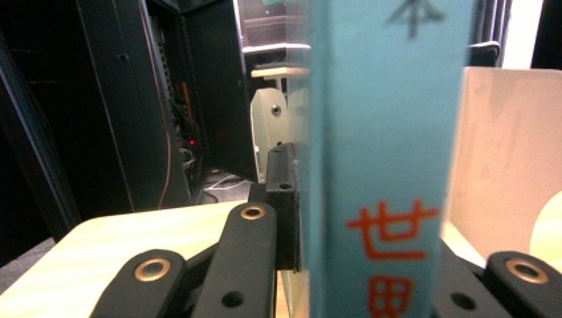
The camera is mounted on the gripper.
<question>I'd like the distance from the camera to the point at (271, 118).
A) 46.0 cm
B) 9.2 cm
C) 26.9 cm
D) 15.7 cm</question>
<answer>C</answer>
<question>Is the point at (142, 114) or is the point at (253, 175) the farther one from the camera?
A) the point at (142, 114)
B) the point at (253, 175)</question>
<answer>B</answer>
<question>How far is the point at (24, 68) from me, looking through this camera?
A) 16.7 cm
B) 31.0 cm
C) 57.5 cm
D) 106.7 cm</question>
<answer>D</answer>
<question>How long would a straight line from the point at (28, 212) to the point at (37, 54) be?
A) 63.0 cm
B) 108.9 cm
C) 36.4 cm</question>
<answer>A</answer>
